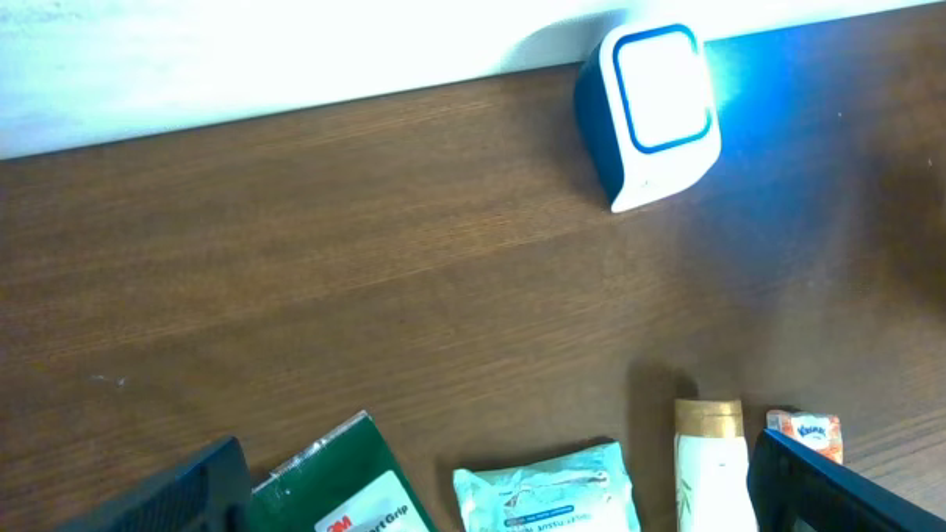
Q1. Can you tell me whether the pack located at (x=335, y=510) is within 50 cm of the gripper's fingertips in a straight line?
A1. Yes

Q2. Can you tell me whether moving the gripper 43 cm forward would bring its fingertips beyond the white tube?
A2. Yes

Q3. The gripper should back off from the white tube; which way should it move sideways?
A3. Left

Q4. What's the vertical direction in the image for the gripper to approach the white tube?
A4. Down

